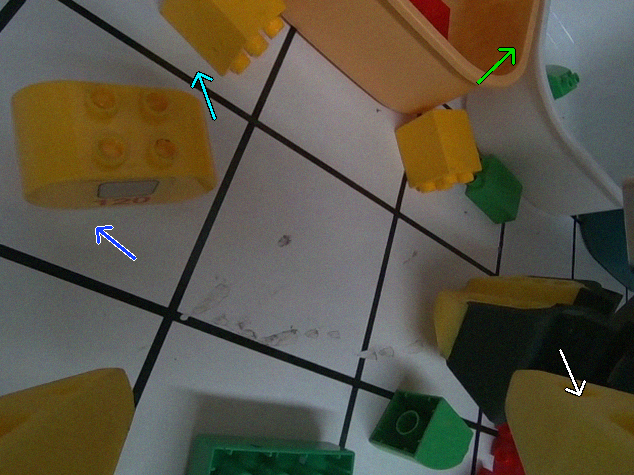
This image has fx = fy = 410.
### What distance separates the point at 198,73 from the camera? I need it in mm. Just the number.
188

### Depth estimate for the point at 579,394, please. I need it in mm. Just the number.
78

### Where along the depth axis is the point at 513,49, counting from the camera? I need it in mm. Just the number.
233

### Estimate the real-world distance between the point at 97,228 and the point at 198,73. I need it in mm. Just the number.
86

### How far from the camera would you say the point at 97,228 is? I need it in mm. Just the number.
153

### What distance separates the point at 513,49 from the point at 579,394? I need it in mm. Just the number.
218

